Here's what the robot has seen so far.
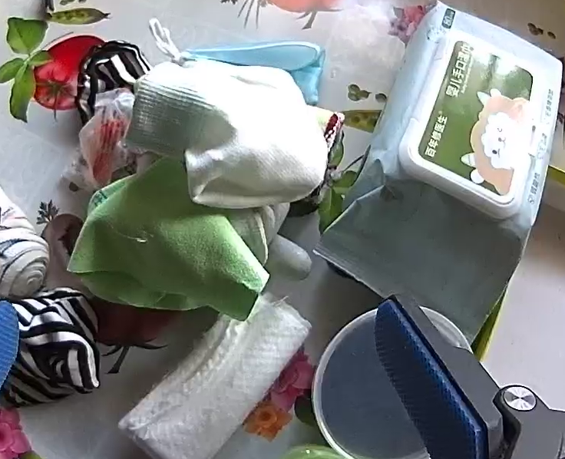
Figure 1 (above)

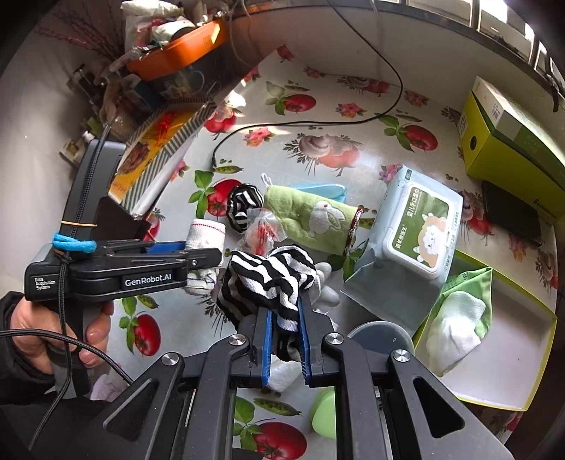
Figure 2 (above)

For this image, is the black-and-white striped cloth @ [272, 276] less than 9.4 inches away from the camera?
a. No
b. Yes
b. Yes
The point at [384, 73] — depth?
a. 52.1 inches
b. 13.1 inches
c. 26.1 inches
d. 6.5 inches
b. 13.1 inches
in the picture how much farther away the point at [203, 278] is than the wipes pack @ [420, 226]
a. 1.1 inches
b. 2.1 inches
a. 1.1 inches
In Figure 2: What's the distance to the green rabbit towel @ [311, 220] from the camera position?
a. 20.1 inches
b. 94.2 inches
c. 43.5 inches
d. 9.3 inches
d. 9.3 inches
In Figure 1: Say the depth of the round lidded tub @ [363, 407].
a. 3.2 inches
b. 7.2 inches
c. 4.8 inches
b. 7.2 inches
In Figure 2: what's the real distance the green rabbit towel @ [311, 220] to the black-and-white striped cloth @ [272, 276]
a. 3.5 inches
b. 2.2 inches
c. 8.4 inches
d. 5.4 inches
d. 5.4 inches
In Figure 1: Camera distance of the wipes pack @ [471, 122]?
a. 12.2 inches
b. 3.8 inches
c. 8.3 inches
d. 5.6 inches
c. 8.3 inches
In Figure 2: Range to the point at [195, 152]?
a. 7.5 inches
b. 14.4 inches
b. 14.4 inches
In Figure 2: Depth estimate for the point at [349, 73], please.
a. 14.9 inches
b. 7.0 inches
a. 14.9 inches
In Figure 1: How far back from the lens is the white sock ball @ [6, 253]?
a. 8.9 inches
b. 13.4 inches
a. 8.9 inches
